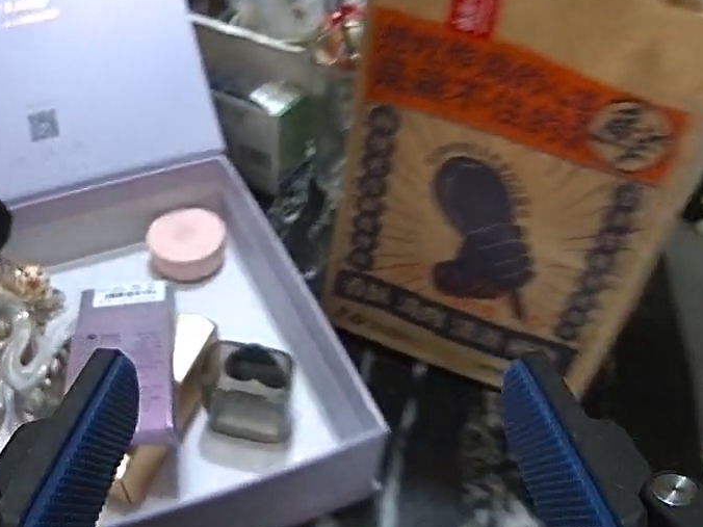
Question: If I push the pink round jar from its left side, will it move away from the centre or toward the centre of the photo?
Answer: Toward the centre.

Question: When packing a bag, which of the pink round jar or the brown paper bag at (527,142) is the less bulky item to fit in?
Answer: The pink round jar.

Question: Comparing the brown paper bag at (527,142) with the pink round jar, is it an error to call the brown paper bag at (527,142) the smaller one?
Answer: Yes.

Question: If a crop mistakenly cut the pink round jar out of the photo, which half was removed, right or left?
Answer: Left.

